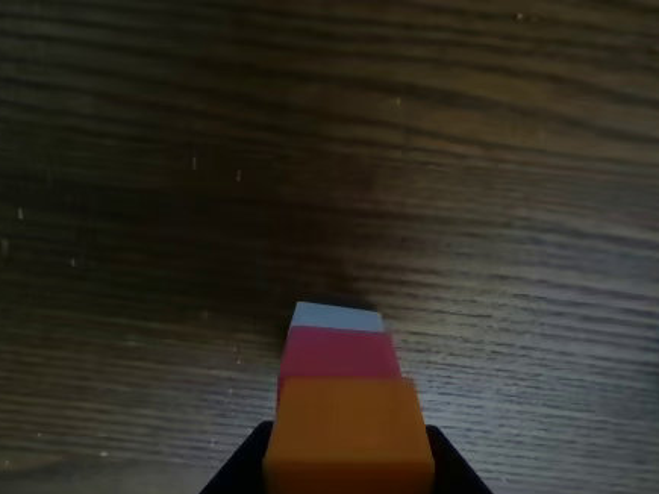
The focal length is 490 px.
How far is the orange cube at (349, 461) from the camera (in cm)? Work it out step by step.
Physical size ≈ 2.6 cm
Edges: (264, 461), (432, 461)
Size in the image = 432 − 264 = 168 px
Depth = focal length × physical size / size in the image = 490 × 2.6 / 168 = 7.6 cm
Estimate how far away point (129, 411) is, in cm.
15.9
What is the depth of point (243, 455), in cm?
8.6
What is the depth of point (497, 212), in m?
0.14
